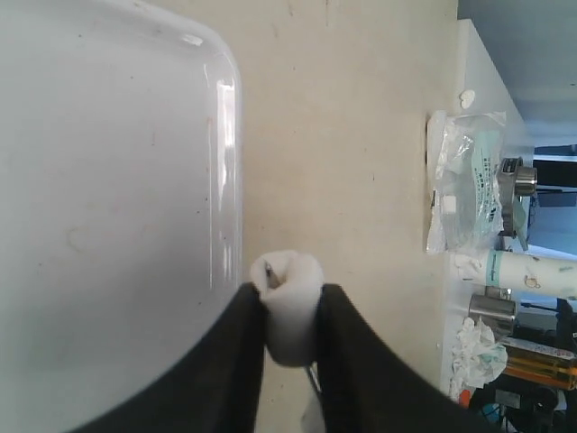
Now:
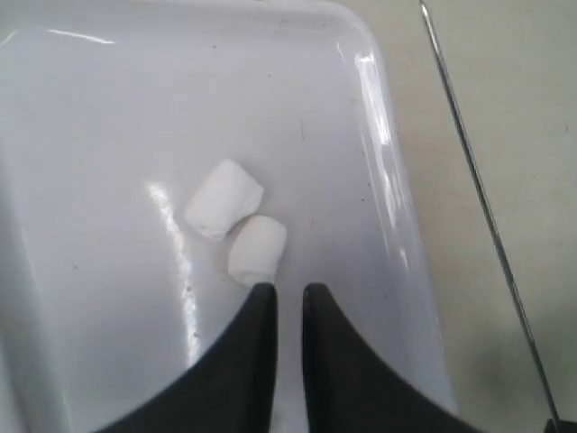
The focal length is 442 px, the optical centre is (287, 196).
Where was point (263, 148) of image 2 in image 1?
[111, 148]
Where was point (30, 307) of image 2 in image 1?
out of view
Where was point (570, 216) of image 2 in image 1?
[360, 250]
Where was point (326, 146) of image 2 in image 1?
[174, 158]
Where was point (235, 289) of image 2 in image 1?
[52, 285]
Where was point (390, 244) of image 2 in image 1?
[215, 257]
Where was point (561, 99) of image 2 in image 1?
[372, 154]
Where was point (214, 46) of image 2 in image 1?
[79, 36]
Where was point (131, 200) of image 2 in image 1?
out of view
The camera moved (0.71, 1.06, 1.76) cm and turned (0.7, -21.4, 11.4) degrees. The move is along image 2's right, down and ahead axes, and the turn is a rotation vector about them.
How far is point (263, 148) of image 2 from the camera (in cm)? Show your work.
Match in image 1: (111, 148)
Lens distortion: small
Corrected for the turn = (111, 148) rotated by (-0.7, 21.4, -11.4) degrees = (279, 174)
Parallax in y = 174 − 148 = 26 px
Pixels from centre = 174 − 196 = -22 px
Depth = (focal length × move down − pixels from centre × move ahead) / parallax = (442 × 1.06 − (-22) × 1.76) / 26 = (468.52 − (-38.72)) / 26 = 507.24 / 26 = 19.5 cm
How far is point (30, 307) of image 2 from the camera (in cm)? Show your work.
Match in image 1: out of view, so can't triangulate
Depth ≈ 13.8 cm
